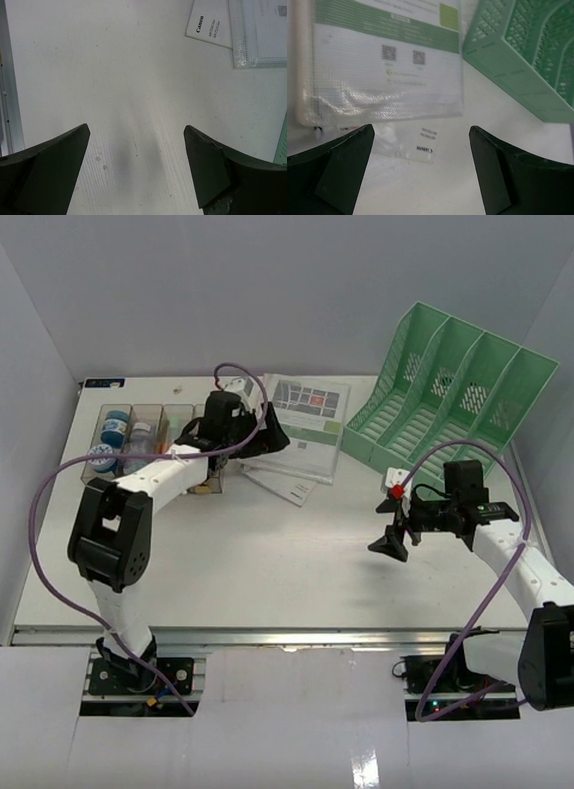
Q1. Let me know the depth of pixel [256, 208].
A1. The depth is 6.1 cm.

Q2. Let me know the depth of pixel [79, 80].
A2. The depth is 27.2 cm.

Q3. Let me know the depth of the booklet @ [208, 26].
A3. The depth is 28.8 cm.

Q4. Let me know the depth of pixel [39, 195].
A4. The depth is 8.2 cm.

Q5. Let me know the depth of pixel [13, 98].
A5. The depth is 27.4 cm.

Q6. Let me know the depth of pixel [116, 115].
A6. The depth is 26.3 cm.

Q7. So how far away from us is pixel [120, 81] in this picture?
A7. The depth is 27.3 cm.

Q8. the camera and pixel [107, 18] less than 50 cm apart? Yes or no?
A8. yes

